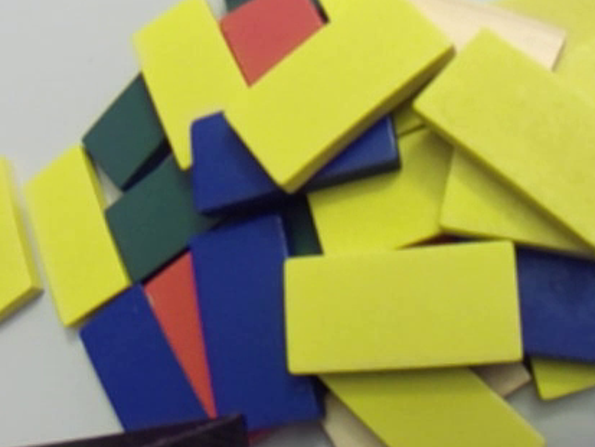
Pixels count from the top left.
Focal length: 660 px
1. What distance is the blue brick at (239, 317) from the camera at (inches)?
That's 5.1 inches.
2. how far between the yellow brick at (435, 440) and the blue brick at (239, 317)
[inches]
Somewhere around 1.8 inches.
3. What distance is the yellow brick at (435, 440) from the camera at (inches)?
4.4 inches or so.
4. How far is the surface at (0, 113) from me, looking through this camera (inches)?
7.2 inches.
5. Estimate the true distance between the surface at (59, 382) and the surface at (110, 328). [inches]
Roughly 1.0 inches.
